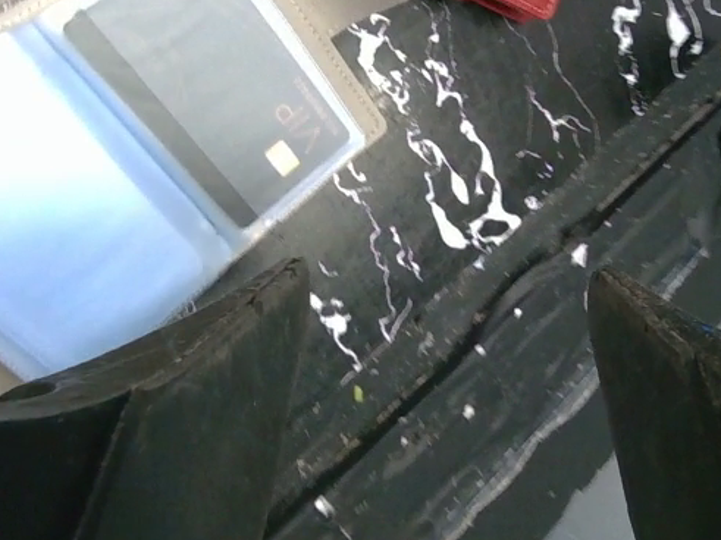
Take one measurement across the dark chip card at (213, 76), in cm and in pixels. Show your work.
Real size ≈ 5.4 cm
Edge pixels: (152, 133), (270, 25)
Size in the image = √((270 − 152)² + (133 − 25)²) = 160 px
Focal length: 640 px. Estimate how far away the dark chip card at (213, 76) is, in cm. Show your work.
Distance = focal length × real size / size in the image = 640 × 5.4 / 160 = 21.6 cm
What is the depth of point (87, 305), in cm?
20.0
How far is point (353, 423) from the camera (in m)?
0.27
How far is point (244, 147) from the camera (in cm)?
22.1
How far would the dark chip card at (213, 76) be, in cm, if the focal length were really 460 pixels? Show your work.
Distance = focal length × real size / size in the image = 460 × 5.4 / 160 = 15.5 cm
